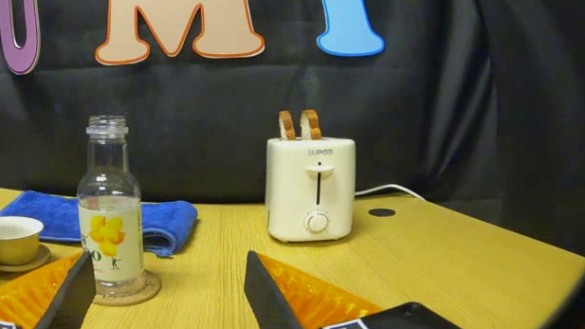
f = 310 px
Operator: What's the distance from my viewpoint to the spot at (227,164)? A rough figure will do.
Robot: Approx. 63cm.
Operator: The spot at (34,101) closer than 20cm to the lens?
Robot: No.
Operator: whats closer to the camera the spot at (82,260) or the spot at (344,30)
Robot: The spot at (82,260).
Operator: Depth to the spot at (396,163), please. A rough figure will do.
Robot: Approx. 69cm.
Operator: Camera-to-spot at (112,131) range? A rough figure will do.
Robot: Approx. 23cm.
